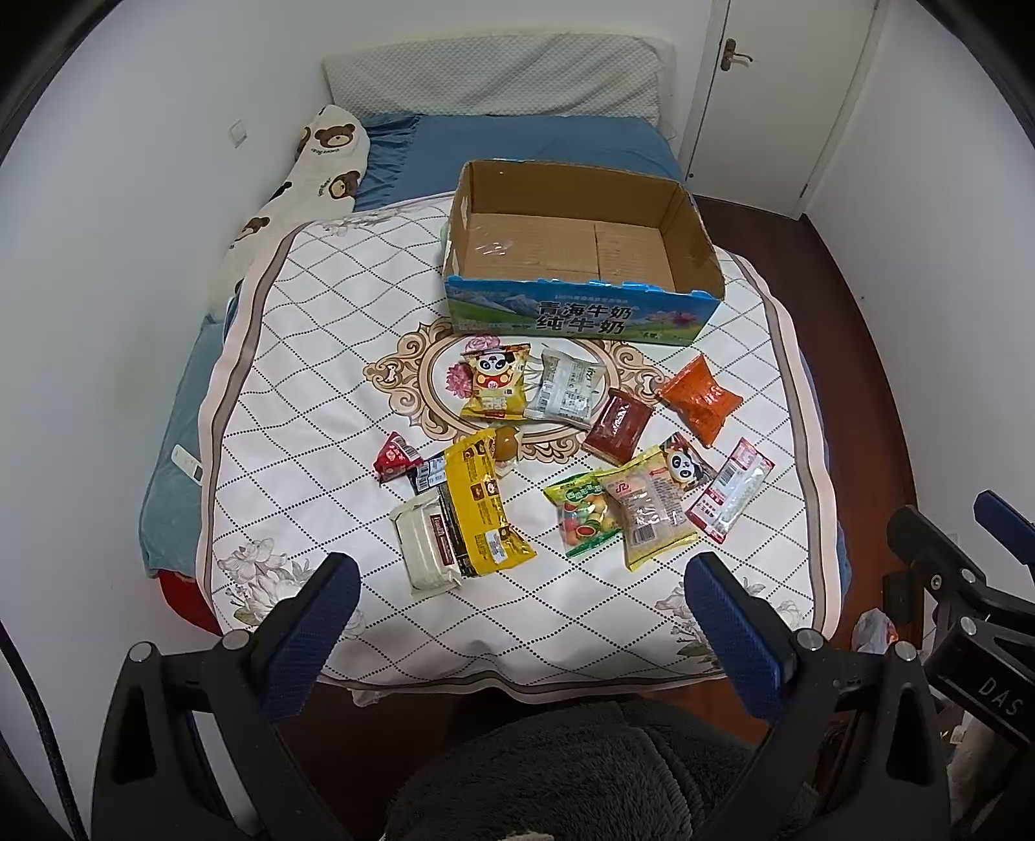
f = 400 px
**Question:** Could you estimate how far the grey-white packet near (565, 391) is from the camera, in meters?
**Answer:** 0.414 m

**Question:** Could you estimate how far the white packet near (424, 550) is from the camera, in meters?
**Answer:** 0.374 m

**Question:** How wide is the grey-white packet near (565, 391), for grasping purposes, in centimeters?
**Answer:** 7.1 cm

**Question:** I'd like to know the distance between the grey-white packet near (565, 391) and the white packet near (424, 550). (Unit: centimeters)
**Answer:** 21.8 cm

